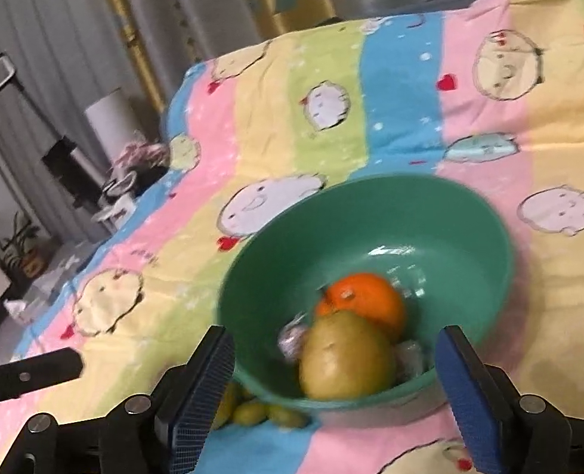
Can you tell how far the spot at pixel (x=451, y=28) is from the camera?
I'd say 41.6 cm.
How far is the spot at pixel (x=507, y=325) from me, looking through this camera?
22.6 cm from the camera.
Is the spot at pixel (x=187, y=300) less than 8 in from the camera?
no
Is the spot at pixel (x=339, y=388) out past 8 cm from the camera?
yes
